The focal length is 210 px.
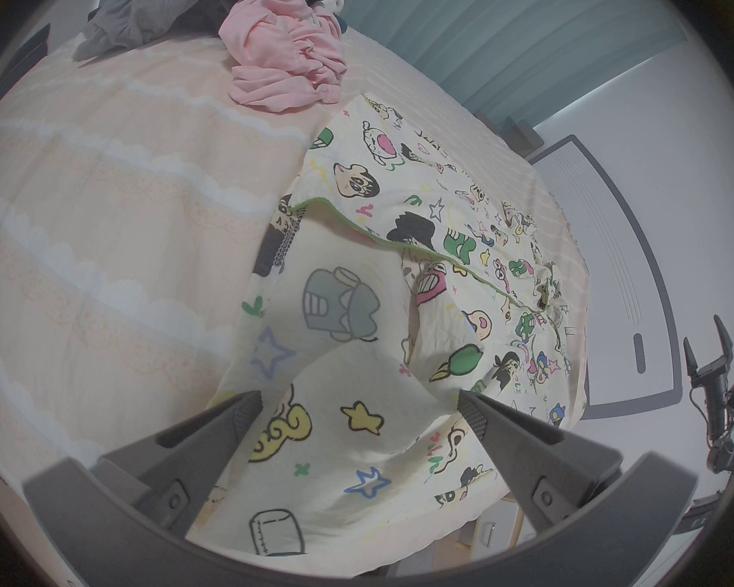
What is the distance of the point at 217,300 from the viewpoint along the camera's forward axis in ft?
0.28

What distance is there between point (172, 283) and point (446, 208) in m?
0.23

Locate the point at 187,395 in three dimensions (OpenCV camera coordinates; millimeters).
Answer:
(-76, 44, 66)

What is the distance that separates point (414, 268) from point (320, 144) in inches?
4.97

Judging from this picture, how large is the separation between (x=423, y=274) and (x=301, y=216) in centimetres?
9.9

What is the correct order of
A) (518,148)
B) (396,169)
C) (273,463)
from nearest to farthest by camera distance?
1. (273,463)
2. (396,169)
3. (518,148)

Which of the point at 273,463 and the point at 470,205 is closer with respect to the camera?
the point at 273,463

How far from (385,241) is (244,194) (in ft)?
0.31

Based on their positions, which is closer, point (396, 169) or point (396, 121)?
point (396, 169)

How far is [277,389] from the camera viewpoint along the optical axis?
0.09 meters

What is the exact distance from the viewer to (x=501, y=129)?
115.4cm

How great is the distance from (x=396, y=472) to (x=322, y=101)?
1.059ft

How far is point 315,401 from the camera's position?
0.306 ft

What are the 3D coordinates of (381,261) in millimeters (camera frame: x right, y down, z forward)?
(10, -22, 144)

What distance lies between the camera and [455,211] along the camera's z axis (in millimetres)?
217

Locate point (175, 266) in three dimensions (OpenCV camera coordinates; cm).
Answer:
(-9.0, -1.3, 7.6)

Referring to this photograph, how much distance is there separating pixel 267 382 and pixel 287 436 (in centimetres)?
2.6

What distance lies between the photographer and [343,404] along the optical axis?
0.10m

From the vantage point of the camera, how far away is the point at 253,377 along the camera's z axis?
8.4 centimetres

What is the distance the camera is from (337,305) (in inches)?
4.62

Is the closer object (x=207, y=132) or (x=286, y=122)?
(x=207, y=132)

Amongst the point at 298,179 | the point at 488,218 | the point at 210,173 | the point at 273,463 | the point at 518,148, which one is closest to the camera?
the point at 273,463

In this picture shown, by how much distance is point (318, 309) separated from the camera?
4.37 inches
